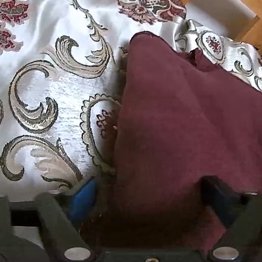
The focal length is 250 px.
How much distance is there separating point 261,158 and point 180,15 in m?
0.278

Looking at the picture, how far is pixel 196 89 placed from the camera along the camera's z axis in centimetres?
22.7

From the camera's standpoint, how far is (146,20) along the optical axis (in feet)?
1.133

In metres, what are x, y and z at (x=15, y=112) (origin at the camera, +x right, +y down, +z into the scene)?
(-0.088, -0.013, 0.176)

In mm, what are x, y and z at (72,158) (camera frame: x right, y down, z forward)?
(-43, 20, 183)

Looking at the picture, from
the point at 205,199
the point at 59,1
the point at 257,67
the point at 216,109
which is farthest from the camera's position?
the point at 257,67

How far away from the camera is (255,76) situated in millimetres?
406

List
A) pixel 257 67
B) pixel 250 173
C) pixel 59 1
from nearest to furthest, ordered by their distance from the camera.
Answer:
pixel 250 173 < pixel 59 1 < pixel 257 67

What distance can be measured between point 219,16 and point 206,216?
437mm

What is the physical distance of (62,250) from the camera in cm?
6.4

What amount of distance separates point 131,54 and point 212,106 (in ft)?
0.291

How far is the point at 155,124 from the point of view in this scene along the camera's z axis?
0.167 m

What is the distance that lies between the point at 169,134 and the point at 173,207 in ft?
0.159

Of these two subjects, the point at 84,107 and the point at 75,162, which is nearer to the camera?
the point at 75,162

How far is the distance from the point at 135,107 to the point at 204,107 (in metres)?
0.072

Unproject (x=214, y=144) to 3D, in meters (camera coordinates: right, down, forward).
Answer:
(0.062, 0.010, 0.183)

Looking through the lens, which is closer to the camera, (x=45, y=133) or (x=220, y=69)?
(x=45, y=133)

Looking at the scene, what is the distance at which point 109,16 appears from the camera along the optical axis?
0.311m

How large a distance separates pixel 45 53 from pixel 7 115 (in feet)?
0.256

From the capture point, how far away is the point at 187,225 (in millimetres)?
140

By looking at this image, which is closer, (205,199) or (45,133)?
(205,199)

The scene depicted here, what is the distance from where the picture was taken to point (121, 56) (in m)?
0.279

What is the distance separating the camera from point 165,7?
37.7 centimetres
